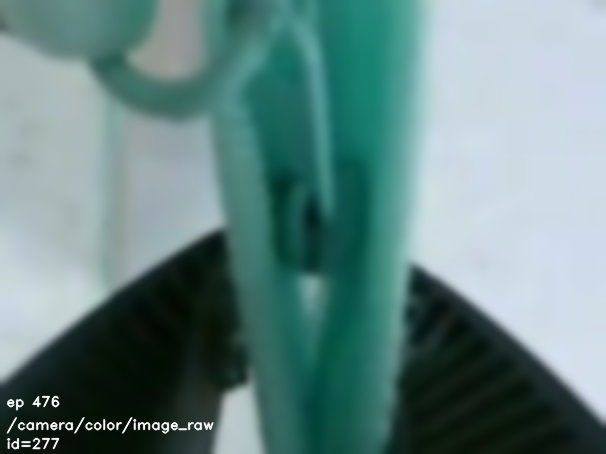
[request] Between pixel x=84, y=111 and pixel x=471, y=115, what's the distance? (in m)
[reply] ~0.128 m
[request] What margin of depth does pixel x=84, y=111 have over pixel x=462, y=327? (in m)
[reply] ~0.167 m
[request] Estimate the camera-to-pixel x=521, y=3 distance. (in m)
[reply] ~0.334 m
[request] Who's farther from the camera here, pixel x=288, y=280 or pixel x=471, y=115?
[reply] pixel x=471, y=115
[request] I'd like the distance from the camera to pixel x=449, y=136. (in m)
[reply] ~0.337 m
